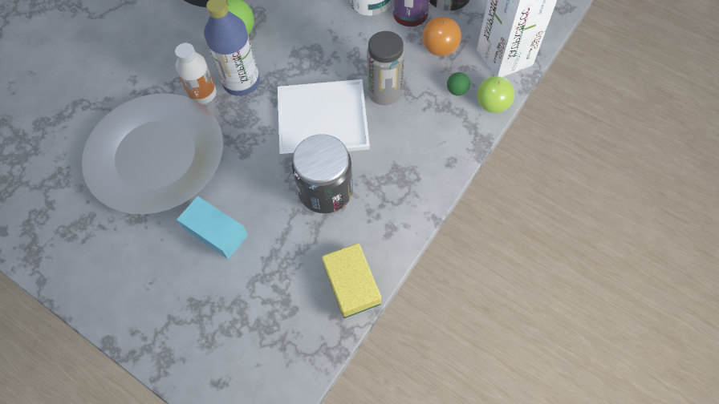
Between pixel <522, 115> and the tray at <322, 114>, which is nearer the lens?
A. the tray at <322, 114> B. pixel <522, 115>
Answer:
A.
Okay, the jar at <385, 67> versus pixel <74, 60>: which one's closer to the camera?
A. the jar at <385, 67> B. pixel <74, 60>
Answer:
A.
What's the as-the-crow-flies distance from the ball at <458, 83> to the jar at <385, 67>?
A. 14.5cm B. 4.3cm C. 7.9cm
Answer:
A.
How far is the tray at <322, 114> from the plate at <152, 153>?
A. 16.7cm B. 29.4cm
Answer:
B.
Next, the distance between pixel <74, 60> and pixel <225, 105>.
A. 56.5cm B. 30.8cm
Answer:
B.
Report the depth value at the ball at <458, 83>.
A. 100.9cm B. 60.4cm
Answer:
A.
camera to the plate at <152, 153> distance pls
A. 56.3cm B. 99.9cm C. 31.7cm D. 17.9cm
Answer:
B.
